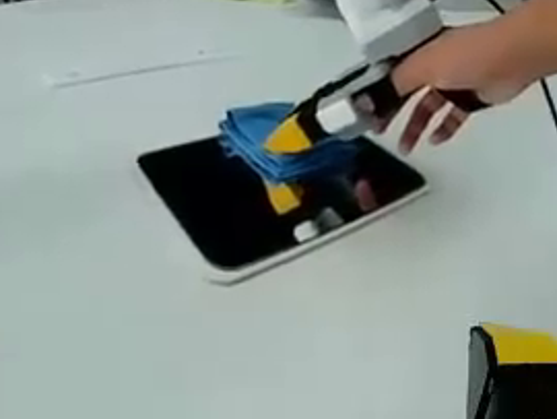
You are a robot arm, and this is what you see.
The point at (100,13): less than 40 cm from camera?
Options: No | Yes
No
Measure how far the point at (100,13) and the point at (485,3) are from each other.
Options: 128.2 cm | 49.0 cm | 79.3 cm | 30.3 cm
128.2 cm
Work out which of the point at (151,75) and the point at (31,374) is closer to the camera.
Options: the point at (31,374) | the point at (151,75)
the point at (31,374)
